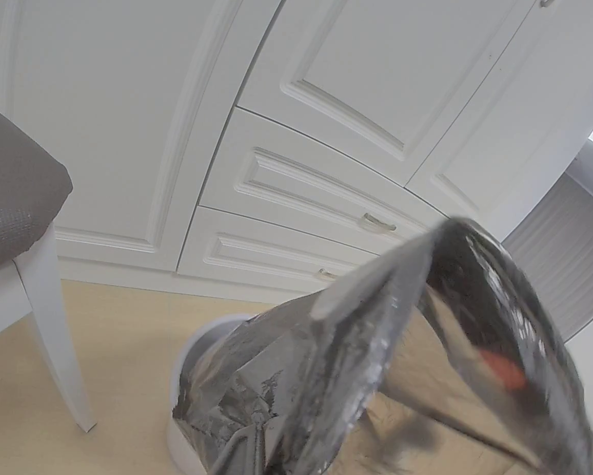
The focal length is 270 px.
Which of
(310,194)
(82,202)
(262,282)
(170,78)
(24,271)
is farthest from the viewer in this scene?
(262,282)

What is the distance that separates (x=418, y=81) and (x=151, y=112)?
0.44 metres

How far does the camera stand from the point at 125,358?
0.40 m

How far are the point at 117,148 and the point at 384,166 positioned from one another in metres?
0.48

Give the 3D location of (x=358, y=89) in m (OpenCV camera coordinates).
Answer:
(0.105, -0.245, 0.423)

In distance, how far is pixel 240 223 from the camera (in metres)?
0.52

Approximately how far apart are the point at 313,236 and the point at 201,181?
0.27 metres

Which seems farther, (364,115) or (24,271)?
(364,115)

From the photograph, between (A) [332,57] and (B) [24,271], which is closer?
(B) [24,271]

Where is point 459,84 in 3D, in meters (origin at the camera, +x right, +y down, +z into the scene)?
(0.317, -0.305, 0.459)

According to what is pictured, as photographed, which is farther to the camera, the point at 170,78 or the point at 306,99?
the point at 306,99

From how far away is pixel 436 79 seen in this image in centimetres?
44.4

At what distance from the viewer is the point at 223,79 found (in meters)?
0.35

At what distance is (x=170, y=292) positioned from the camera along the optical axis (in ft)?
1.90

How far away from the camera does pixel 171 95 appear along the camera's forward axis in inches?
13.38

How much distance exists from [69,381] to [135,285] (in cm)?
37.8

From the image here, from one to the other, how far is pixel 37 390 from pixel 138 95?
1.631 ft

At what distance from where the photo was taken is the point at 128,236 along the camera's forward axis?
450mm

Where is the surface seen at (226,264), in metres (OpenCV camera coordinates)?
(-0.154, 0.058, 0.577)

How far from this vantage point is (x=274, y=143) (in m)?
0.44

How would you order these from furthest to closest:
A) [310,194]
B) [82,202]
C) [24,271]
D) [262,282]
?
[262,282], [310,194], [82,202], [24,271]

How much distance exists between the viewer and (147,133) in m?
0.36

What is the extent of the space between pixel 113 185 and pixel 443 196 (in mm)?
717
